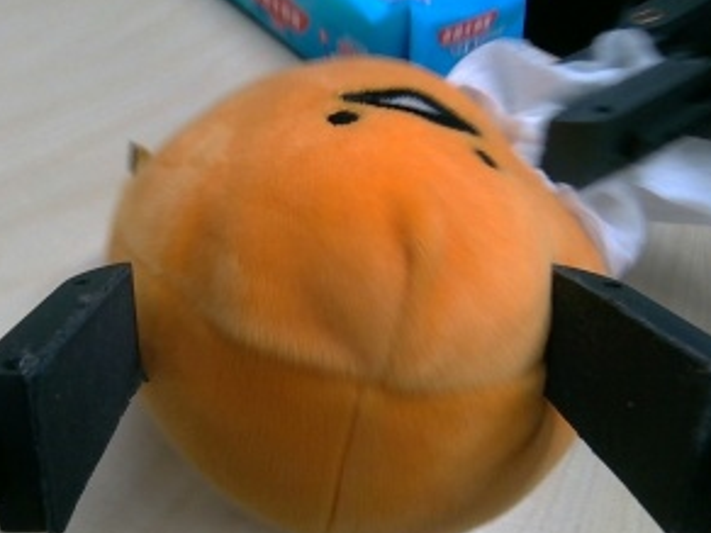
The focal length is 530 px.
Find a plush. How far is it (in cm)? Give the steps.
Position in the image: (344, 234)
Edge pixels: (222, 103), (496, 514)
Size in pixels = √((496 − 222)² + (514 − 103)²) = 494 px
Real size ≈ 9.2 cm
Distance from the camera = focal length × real size ÷ size in pixels = 530 × 9.2 ÷ 494 = 9.9 cm
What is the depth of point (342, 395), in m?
0.08
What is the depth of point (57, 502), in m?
0.07
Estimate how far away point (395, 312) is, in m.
0.09
